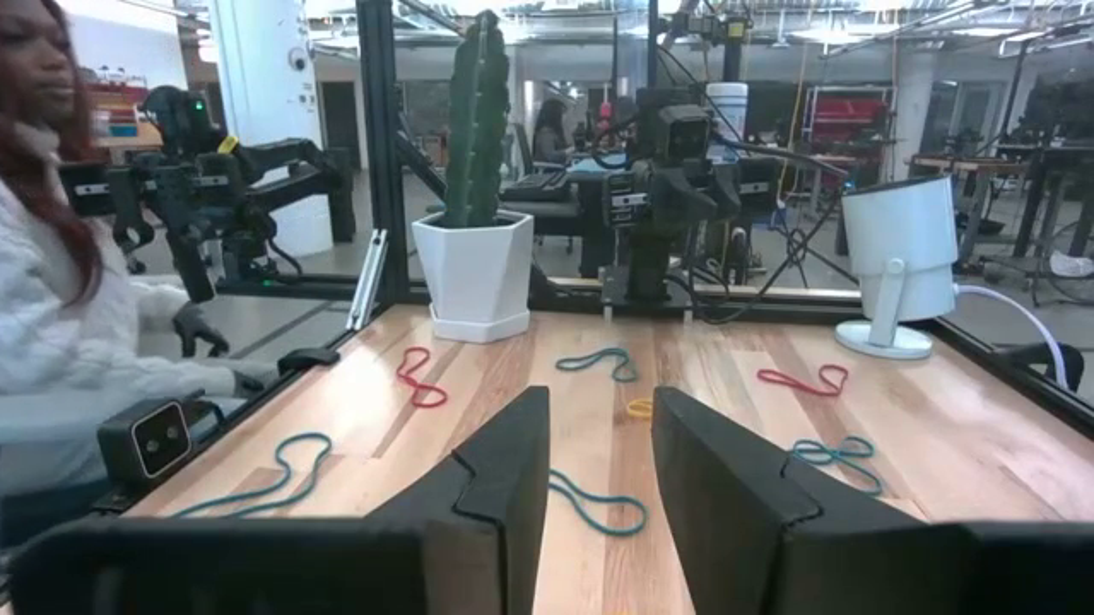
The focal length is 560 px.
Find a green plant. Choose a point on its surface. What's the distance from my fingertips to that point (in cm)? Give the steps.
Where the fingertips would meet: at (602, 404), depth ≈ 10.9 cm
Green plant: at (476, 105), depth ≈ 60.2 cm
Forward = object depth − fingertip depth = 60.2 − 10.9 = 49.3 cm
Right of the fingertips ≈ -8.9 cm
Down from the fingertips ≈ -24.1 cm
Total distance = √(forward² + right² + down²) = √(49.3² + (-8.9)² + (-24.1)²) = 55.6 cm
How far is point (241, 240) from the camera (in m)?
0.807
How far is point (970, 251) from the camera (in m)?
4.072
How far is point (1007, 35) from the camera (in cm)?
387.0
